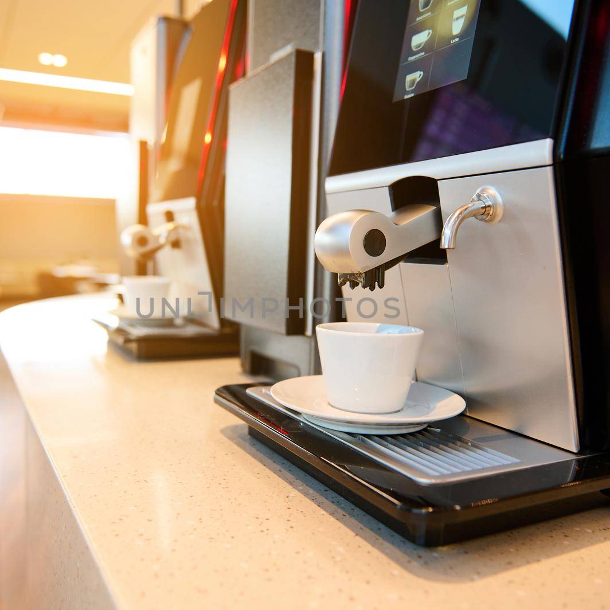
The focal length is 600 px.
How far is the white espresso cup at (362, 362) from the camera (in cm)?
50.4
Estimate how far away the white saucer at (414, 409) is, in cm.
53.4
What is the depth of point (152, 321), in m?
1.211
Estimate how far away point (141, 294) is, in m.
1.194
